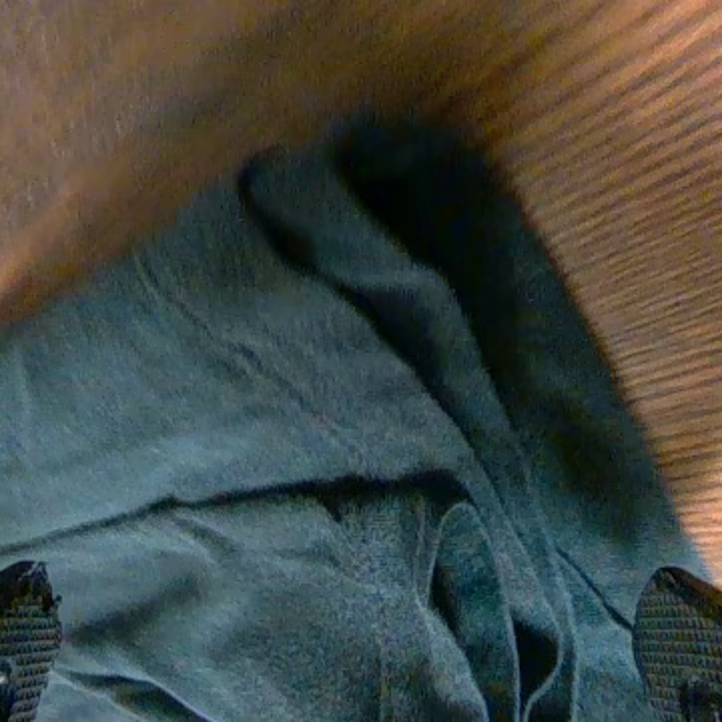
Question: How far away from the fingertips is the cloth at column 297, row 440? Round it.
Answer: Roughly 5 cm.

